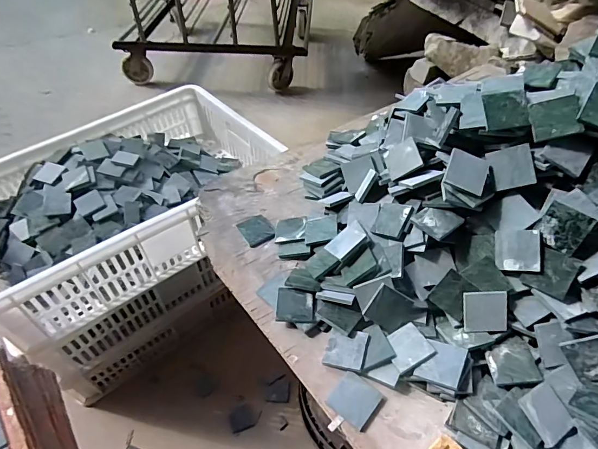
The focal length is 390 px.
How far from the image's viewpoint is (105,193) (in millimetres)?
827

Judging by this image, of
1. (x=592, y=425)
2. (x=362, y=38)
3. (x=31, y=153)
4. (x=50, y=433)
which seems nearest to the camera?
(x=592, y=425)

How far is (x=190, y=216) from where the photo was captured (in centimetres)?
75.1

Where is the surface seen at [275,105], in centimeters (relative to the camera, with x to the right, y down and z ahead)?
(-10.3, -53.0, 176.6)

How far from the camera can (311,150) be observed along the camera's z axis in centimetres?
78.7

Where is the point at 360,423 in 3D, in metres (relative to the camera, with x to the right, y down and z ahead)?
(0.069, 0.223, 0.427)

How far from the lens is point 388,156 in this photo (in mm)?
577

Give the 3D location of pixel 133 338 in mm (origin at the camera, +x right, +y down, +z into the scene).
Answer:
(-375, 259, 890)

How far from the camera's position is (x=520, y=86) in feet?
1.526

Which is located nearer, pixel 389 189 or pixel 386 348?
pixel 386 348

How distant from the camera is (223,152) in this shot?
1.069m

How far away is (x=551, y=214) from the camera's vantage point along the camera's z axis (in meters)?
0.448

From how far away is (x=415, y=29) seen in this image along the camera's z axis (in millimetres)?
1846

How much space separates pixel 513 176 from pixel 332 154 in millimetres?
326

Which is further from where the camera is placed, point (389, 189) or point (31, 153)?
point (31, 153)

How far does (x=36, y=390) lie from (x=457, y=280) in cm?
57.6

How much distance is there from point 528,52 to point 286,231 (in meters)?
0.968

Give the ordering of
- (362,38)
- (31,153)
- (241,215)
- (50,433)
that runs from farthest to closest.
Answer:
(362,38) → (31,153) → (241,215) → (50,433)

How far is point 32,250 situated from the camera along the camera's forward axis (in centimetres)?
78.7

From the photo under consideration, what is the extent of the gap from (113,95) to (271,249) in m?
1.679

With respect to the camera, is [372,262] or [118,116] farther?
[118,116]

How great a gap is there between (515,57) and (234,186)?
971 mm

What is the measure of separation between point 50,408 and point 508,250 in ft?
2.083
